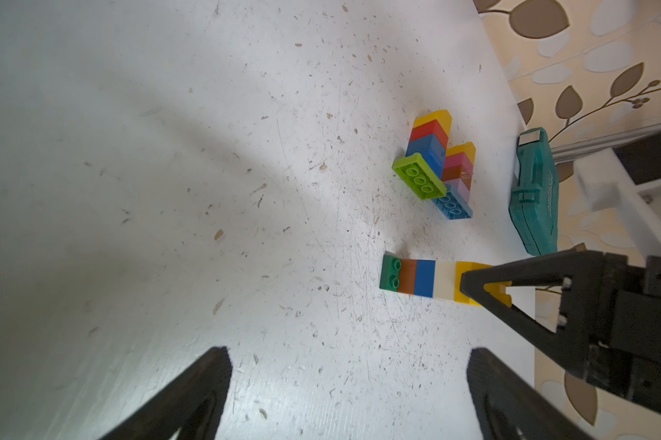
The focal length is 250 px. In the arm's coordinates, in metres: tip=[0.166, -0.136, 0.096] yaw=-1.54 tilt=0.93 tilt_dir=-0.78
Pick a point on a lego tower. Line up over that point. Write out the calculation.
Lego tower: pixel (425, 281)
Spot straight below the gripper: (253, 318)
Gap right in the picture ≈ 0.140 m
Gap up in the picture ≈ 0.014 m
Picture right, in the arm's axes = (cos(yaw), sin(yaw)) = (cos(-1.54), sin(-1.54)) = (0.031, -1.000)
Picture up, in the arm's axes = (-sin(yaw), cos(yaw)) = (1.000, 0.031)
Move = gap right · picture right + gap up · picture up = 0.140 · (0.031, -1.000) + 0.014 · (1.000, 0.031) = (0.018, -0.140) m
New position = tip + move = (0.166, -0.136) + (0.018, -0.140) = (0.184, -0.276) m
Length of the move = √(0.018² + (-0.140)²) = 0.141 m
Lined up before the move (within 0.02 m)? 0.141 ≥ 0.02, so no
